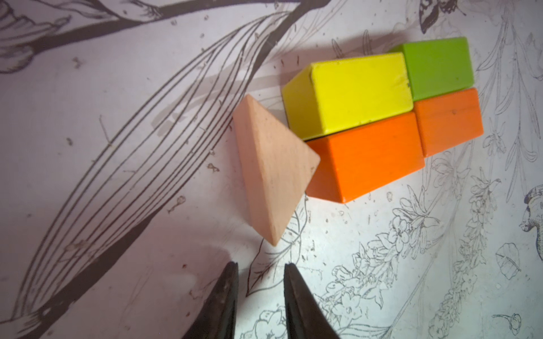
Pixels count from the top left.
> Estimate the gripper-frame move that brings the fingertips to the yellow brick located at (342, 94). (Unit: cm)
right: 3.6, up: 7.6, forward: 2.9
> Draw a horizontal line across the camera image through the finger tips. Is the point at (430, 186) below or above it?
Above
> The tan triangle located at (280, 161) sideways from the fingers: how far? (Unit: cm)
right: 0.7
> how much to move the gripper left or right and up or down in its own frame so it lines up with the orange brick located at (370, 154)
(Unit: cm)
right: 5.2, up: 5.1
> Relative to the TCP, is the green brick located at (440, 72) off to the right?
Yes
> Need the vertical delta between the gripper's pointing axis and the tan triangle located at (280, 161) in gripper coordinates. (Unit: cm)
up: 5.5
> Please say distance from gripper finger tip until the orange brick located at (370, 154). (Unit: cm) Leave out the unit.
7.6
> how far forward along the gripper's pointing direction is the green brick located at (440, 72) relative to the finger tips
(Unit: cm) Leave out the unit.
5.9
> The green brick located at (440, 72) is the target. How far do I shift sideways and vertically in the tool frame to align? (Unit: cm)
right: 10.3, up: 8.4
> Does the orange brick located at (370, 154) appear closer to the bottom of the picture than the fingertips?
No
